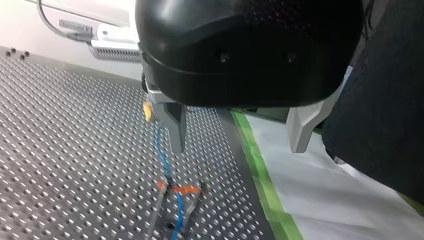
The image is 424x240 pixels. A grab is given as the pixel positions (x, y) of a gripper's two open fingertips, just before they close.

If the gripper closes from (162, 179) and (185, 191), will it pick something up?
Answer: No

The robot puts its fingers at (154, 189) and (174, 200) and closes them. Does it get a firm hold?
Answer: Yes

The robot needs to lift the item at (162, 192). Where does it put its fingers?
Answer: [[156, 189], [173, 199]]

